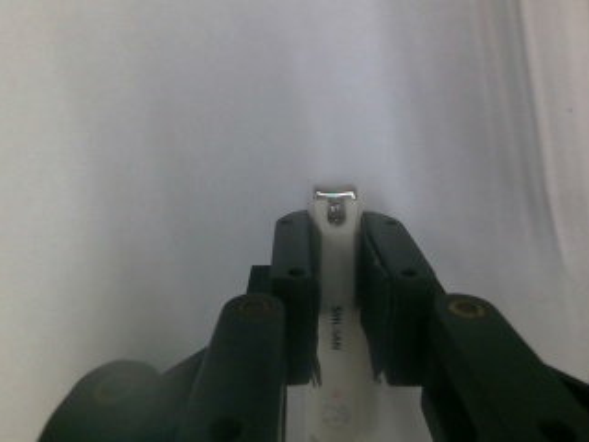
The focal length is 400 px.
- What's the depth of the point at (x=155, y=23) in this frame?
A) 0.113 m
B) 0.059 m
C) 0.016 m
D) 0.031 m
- A
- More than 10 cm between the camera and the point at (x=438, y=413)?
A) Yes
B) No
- B
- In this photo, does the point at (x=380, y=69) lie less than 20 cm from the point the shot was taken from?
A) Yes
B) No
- A
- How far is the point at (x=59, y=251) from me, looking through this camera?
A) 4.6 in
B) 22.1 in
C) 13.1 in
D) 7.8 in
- A
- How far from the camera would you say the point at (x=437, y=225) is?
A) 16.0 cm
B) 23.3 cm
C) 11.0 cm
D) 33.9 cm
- C
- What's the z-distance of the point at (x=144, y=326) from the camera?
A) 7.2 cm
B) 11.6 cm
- B
